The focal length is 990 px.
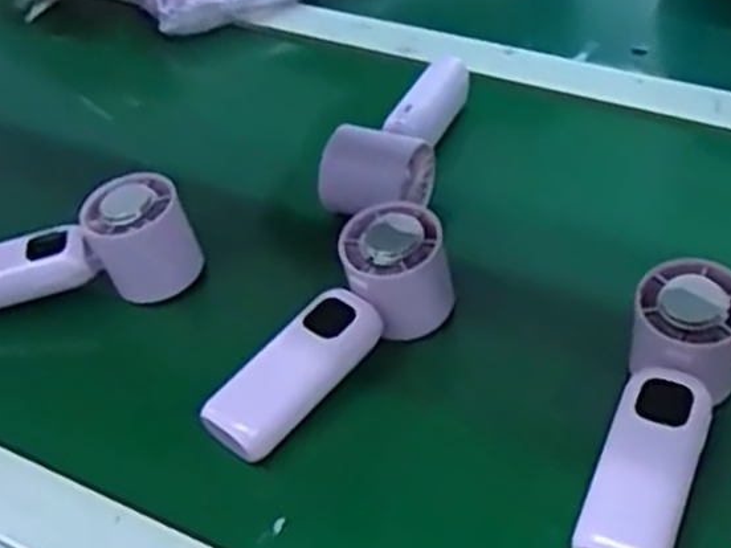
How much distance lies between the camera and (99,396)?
0.645m

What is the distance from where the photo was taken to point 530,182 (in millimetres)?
810

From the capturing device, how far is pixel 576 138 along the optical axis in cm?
80.2

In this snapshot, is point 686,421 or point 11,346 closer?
point 686,421

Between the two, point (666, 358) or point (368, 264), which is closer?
point (666, 358)

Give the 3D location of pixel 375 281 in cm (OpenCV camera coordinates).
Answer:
(0.5, 0.4, 51.3)

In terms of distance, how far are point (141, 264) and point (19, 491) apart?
0.142m

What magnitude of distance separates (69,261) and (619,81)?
40.2 cm

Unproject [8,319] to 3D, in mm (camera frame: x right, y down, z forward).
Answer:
(-209, 27, 591)

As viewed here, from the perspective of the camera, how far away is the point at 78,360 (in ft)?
2.071

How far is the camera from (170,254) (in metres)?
0.564

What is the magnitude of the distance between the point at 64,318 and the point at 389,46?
31.5 cm

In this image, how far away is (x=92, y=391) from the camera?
25.25 inches

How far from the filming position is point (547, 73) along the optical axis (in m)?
0.720

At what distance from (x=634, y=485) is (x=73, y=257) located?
329 mm

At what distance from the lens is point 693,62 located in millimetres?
726

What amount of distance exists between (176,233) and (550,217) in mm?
359

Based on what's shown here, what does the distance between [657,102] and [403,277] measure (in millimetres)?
291

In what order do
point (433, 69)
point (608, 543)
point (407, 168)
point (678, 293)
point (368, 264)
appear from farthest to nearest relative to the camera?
point (433, 69)
point (407, 168)
point (368, 264)
point (678, 293)
point (608, 543)

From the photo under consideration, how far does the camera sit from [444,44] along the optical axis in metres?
0.743

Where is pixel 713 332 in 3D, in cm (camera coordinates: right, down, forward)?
(16.2, 2.7, 45.5)

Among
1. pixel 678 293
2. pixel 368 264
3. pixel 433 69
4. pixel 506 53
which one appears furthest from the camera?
pixel 506 53
